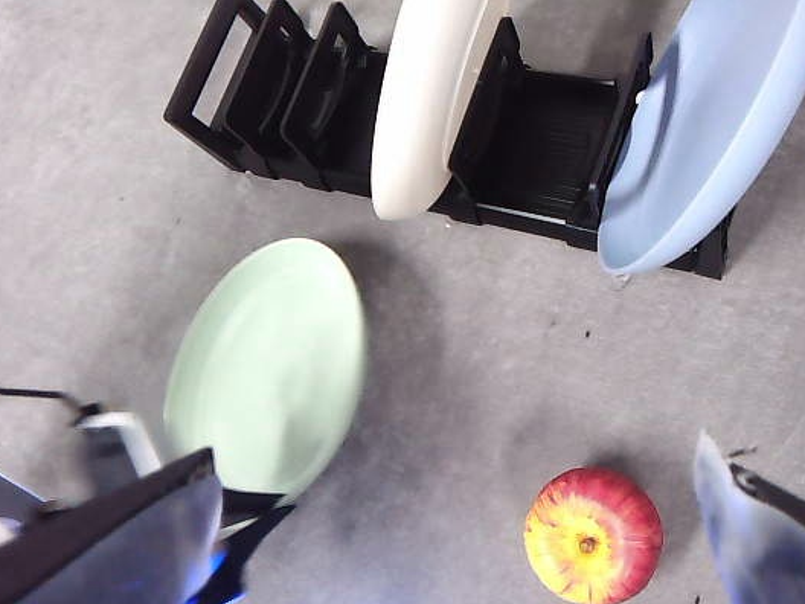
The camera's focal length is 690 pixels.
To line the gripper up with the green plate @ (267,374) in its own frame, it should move 145 millimeters to the left and 138 millimeters down.
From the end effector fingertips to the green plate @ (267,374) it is 400 millimeters.
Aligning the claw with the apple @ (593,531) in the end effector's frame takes 66 millimeters to the right and 146 millimeters down.
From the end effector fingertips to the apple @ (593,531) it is 236 millimeters.
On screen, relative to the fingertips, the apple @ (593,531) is lower.
